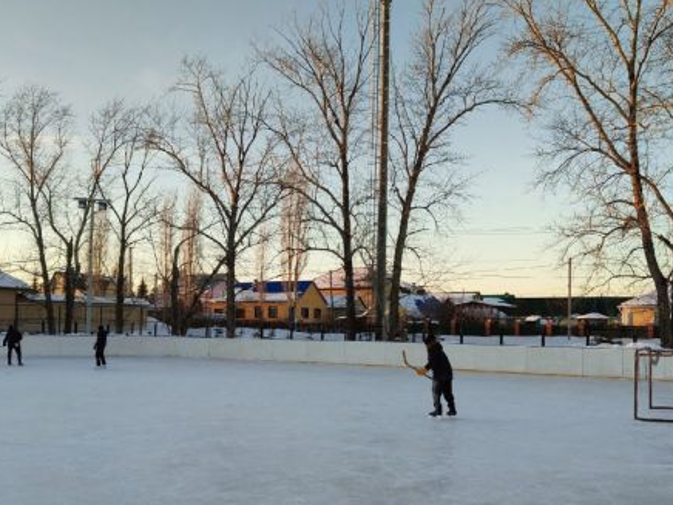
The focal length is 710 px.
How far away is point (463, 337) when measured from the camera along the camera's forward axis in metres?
36.9

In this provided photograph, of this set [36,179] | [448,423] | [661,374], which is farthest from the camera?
[36,179]

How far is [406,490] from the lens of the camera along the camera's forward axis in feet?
23.1

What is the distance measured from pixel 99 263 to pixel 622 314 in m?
45.5

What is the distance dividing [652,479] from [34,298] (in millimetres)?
52272

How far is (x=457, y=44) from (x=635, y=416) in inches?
880

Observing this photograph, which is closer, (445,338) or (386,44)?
(386,44)

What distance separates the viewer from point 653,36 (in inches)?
973

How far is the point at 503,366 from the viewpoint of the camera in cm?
2331

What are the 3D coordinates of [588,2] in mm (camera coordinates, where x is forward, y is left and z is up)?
(25576, -8708, 8585)

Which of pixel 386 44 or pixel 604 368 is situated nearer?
pixel 604 368

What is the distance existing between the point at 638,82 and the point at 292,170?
15086 mm

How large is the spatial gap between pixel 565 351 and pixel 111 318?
4362 centimetres

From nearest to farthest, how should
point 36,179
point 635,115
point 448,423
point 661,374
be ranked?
point 448,423
point 661,374
point 635,115
point 36,179

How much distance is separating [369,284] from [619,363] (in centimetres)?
2197

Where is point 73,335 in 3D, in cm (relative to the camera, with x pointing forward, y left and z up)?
(3279, 1223, -389)

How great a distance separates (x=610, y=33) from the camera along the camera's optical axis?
83.4 ft

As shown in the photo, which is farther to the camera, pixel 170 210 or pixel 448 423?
pixel 170 210

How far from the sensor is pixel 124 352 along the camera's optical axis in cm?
3222

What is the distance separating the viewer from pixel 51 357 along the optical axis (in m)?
30.8

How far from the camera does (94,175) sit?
3910 centimetres

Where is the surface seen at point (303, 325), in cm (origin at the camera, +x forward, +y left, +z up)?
(5022, 235, -517)

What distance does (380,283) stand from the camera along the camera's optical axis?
2488cm
